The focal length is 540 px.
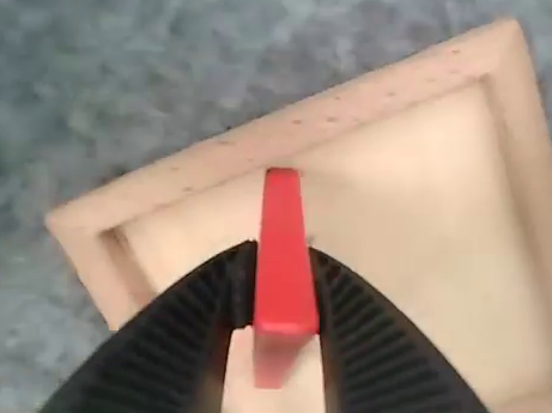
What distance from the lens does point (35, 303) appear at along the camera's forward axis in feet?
0.509

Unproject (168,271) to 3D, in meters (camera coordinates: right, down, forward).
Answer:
(-0.030, 0.018, 0.153)

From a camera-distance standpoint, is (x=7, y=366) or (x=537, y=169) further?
(x=7, y=366)

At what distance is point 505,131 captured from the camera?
0.428 feet

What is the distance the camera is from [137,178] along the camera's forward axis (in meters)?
0.137

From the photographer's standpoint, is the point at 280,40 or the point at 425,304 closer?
the point at 280,40

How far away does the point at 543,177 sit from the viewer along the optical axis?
134mm

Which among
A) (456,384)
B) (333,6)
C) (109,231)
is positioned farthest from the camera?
(109,231)

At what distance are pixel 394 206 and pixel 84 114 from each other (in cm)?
8.3

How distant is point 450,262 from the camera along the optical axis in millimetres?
152

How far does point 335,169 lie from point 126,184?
5.3cm

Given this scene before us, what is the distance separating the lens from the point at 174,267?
0.153 metres

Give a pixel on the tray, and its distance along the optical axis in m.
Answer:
[372, 86], 0.125 m

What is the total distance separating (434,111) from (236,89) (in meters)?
0.050

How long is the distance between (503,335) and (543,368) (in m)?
0.018

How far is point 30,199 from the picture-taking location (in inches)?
5.64

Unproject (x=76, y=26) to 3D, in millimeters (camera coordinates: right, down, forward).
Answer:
(-47, -42, 127)

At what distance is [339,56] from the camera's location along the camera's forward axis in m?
0.130
